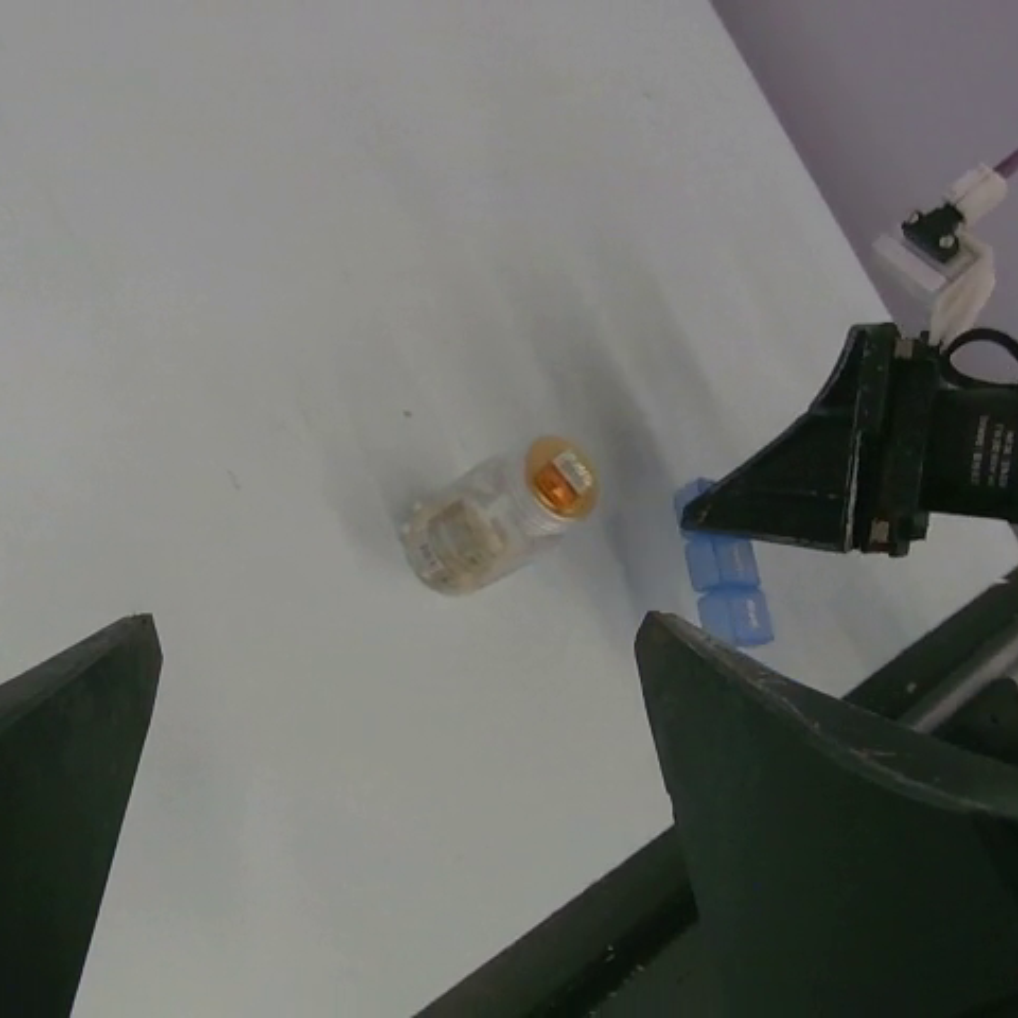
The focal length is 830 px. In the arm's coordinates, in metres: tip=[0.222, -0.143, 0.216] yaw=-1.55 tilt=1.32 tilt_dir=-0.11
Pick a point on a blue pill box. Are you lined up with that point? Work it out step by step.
Blue pill box: pixel (732, 616)
Where the gripper would land if lowered vertically: (165, 752)
Gap right in the picture ≈ 0.261 m
Gap up in the picture ≈ 0.072 m
Picture right, in the arm's axes = (cos(yaw), sin(yaw)) = (cos(-1.55), sin(-1.55)) = (0.021, -1.000)
Picture up, in the arm's axes = (-sin(yaw), cos(yaw)) = (1.000, 0.021)
Move = gap right × picture right + gap up × picture up = 0.261 × (0.021, -1.000) + 0.072 × (1.000, 0.021) = (0.077, -0.259) m
New position = tip + move = (0.222, -0.143) + (0.077, -0.259) = (0.299, -0.402) m
Length of the move = √(0.077² + (-0.259)²) = 0.270 m
Lined up (within 0.02 m)? 0.270 ≥ 0.02, so no
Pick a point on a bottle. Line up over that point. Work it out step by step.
Bottle: pixel (512, 507)
Where the gripper would land if lowered vertically: (165, 752)
Gap right in the picture ≈ 0.116 m
Gap up in the picture ≈ 0.095 m
Picture right, in the arm's axes = (cos(yaw), sin(yaw)) = (cos(-1.55), sin(-1.55)) = (0.021, -1.000)
Picture up, in the arm's axes = (-sin(yaw), cos(yaw)) = (1.000, 0.021)
Move = gap right × picture right + gap up × picture up = 0.116 × (0.021, -1.000) + 0.095 × (1.000, 0.021) = (0.097, -0.114) m
New position = tip + move = (0.222, -0.143) + (0.097, -0.114) = (0.319, -0.257) m
Length of the move = √(0.097² + (-0.114)²) = 0.150 m
Lined up before the move (within 0.02 m)? 0.150 ≥ 0.02, so no
